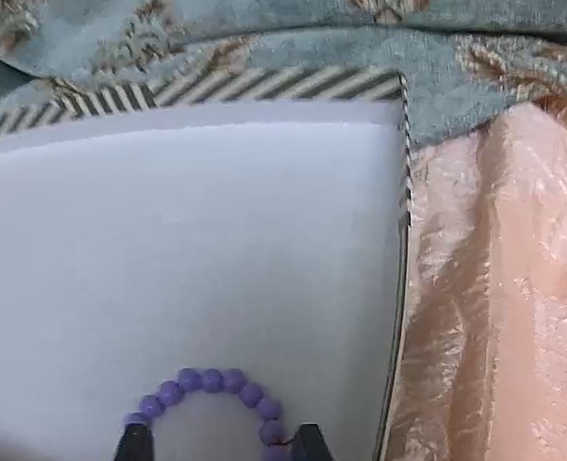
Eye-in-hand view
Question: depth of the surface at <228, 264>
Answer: I'd say 211 mm.

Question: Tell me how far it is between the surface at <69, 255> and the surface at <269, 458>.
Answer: approx 157 mm

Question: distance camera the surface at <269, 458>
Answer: The camera is 150 mm from the surface at <269, 458>.

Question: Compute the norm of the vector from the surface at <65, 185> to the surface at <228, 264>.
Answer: Best guess: 138 mm.

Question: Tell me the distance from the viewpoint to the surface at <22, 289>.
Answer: Approximately 227 mm.

